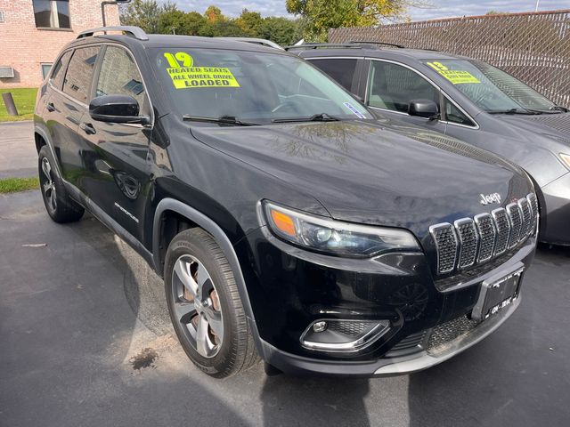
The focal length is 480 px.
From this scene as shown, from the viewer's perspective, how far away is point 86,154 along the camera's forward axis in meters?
3.67

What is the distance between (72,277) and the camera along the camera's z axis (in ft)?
12.3

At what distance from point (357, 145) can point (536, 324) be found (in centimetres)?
182

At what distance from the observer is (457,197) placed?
7.20 feet

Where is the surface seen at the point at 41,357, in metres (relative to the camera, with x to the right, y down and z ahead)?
(-1.40, 0.83, 2.74)

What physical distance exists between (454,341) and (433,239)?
625 mm

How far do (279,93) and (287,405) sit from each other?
6.73ft

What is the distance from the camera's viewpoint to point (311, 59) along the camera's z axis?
20.3ft

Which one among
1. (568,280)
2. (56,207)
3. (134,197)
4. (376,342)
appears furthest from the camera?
(56,207)

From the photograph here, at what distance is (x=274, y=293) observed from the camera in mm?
2008

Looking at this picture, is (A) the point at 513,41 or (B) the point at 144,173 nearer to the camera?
(B) the point at 144,173

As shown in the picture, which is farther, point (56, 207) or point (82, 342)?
point (56, 207)

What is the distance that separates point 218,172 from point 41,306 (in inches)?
74.4

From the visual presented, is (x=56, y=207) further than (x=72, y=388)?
Yes

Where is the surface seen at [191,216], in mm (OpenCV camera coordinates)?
(-468, 16, 2393)

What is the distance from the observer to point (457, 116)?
187 inches

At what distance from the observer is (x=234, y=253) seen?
7.04 ft

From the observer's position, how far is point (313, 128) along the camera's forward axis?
2.98 m

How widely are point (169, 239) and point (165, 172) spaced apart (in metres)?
0.42

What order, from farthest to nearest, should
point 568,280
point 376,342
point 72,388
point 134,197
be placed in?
1. point 568,280
2. point 134,197
3. point 72,388
4. point 376,342

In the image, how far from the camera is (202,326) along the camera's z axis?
101 inches

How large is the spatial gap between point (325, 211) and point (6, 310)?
252 cm

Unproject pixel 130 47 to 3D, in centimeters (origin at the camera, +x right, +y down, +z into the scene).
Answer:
(-104, -112, 320)
